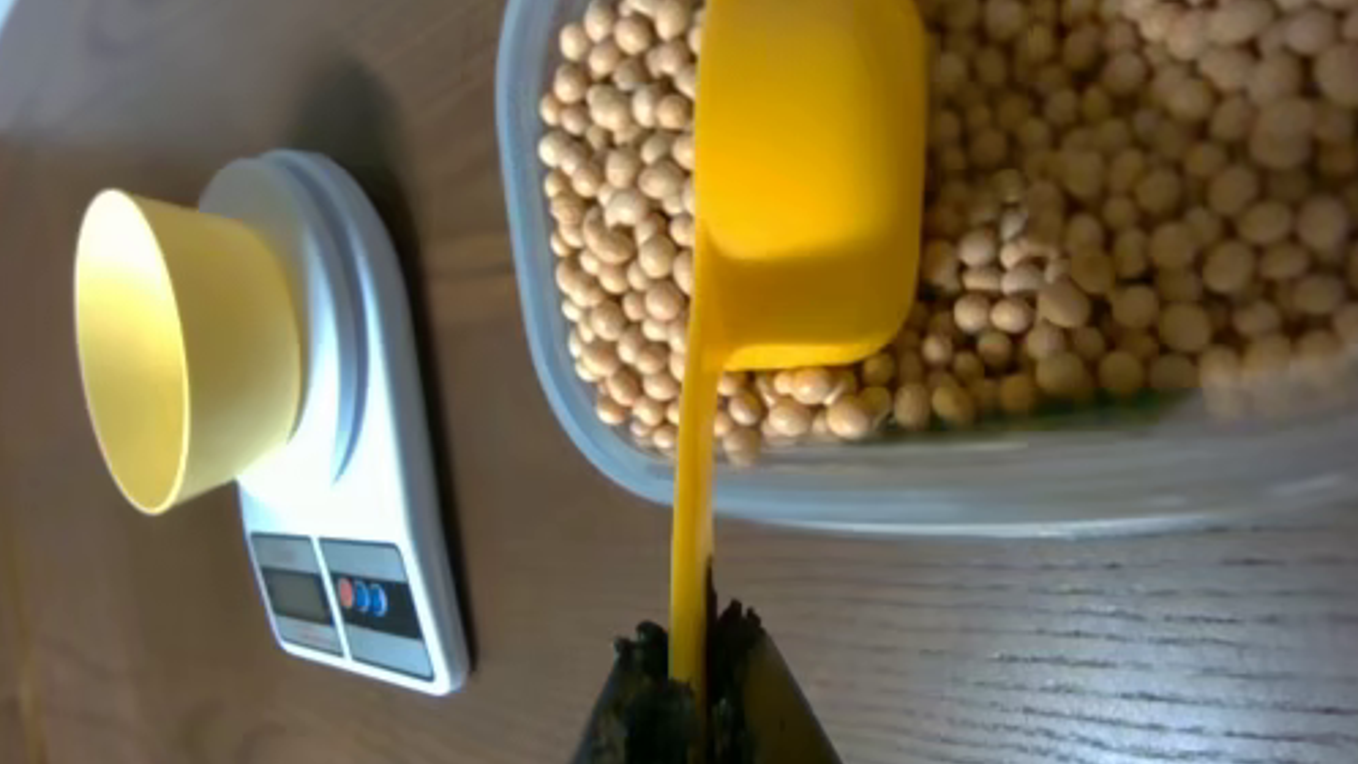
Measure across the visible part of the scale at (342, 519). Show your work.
Real size ≈ 21.6 cm
Opposite edges: (281, 150), (369, 674)
Size in pixels = √((369 - 281)² + (674 - 150)²) = 531 px
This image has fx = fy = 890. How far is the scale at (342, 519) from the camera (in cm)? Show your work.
Distance = focal length · real size / size in pixels = 890 · 21.6 / 531 = 36.2 cm
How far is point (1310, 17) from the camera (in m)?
0.112
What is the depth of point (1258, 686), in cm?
16.3
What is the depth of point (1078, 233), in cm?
13.0
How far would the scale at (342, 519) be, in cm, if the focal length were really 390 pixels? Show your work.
Distance = focal length · real size / size in pixels = 390 · 21.6 / 531 = 15.9 cm
